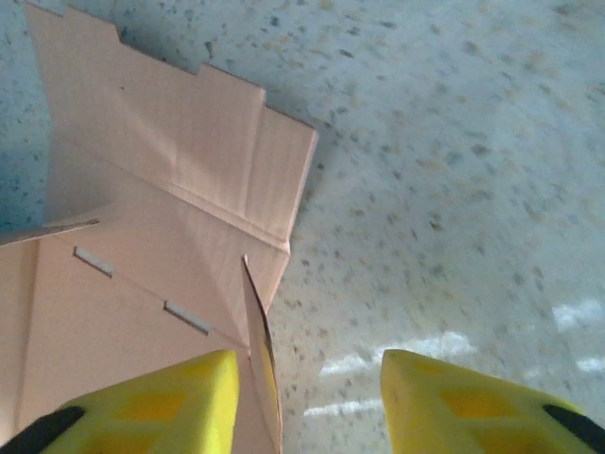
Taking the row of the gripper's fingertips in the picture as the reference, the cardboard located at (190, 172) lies above it.
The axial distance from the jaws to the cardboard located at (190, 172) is 1.9 in.
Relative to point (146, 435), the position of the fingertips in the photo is higher.
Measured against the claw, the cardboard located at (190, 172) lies left.
